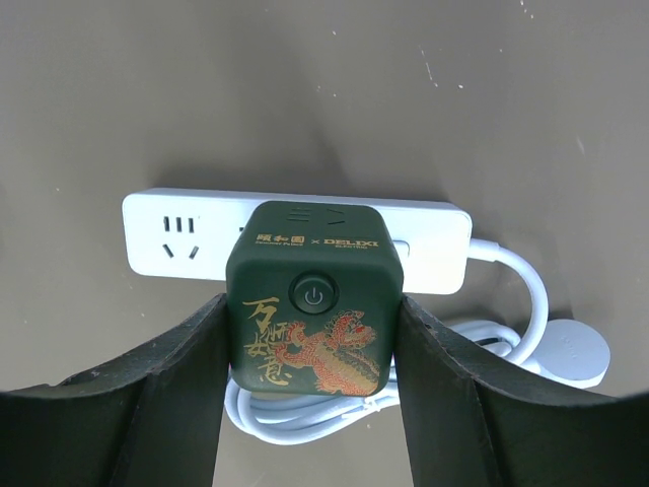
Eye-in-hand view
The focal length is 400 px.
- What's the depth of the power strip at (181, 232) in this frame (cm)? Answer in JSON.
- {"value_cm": 20.1}
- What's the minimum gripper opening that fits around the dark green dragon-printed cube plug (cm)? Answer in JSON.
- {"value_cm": 5.4}
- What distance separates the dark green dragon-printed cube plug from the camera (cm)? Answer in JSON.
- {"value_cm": 11.9}
